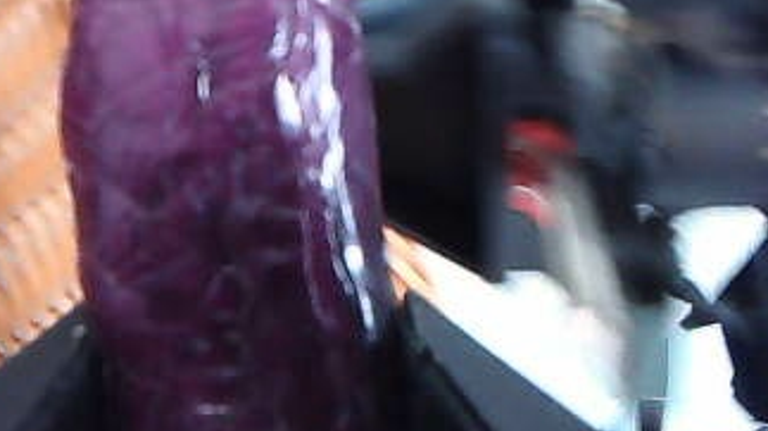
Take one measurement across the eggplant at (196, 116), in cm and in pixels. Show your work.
Physical span ≈ 3.2 cm
Edge pixels: (63, 131), (368, 99)
Apparent span = √((368 − 63)² + (131 − 99)²) = 307 px
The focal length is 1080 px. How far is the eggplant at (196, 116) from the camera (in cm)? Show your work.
Depth = focal length × physical span ÷ apparent span = 1080 × 3.2 ÷ 307 = 11.3 cm
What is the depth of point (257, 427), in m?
0.104
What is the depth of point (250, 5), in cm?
10.7
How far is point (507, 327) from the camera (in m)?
0.333
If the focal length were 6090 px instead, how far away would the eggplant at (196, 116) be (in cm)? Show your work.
Depth = focal length × physical span ÷ apparent span = 6090 × 3.2 ÷ 307 = 63.5 cm
